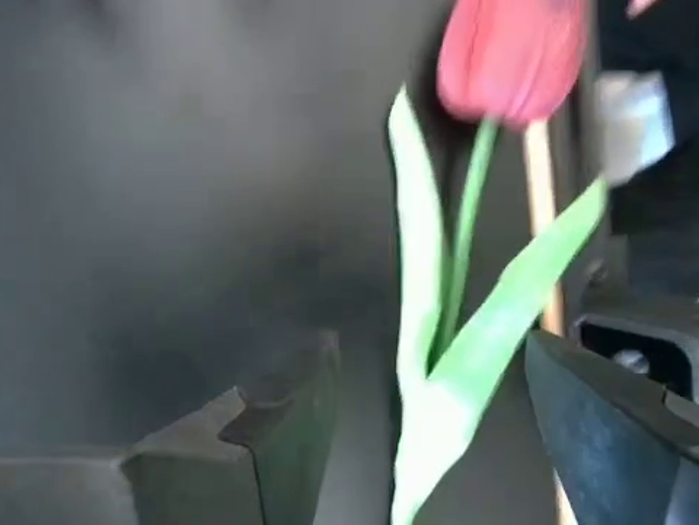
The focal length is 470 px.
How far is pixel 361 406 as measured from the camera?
12.7cm

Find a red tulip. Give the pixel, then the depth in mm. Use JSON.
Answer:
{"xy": [507, 59], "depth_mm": 115}

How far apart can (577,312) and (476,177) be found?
48 millimetres

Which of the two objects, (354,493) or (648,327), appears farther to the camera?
(354,493)

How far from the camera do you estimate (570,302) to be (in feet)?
0.419

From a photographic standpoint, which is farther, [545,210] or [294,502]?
[545,210]

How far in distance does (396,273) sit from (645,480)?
0.253 ft

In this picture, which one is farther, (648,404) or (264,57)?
(264,57)

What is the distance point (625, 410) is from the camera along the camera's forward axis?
0.065 m

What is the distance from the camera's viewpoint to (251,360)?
0.123 m

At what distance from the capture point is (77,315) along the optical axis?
4.56 inches

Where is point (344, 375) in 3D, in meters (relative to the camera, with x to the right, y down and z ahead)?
(-0.001, 0.030, 0.127)

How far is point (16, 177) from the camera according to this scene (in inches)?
4.43

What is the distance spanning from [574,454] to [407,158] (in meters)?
0.079

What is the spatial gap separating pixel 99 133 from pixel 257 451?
8.9 cm

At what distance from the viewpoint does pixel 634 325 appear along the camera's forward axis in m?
0.107

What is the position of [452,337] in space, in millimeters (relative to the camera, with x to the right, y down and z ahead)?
(28, 20, 126)

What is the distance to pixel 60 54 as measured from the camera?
112 mm
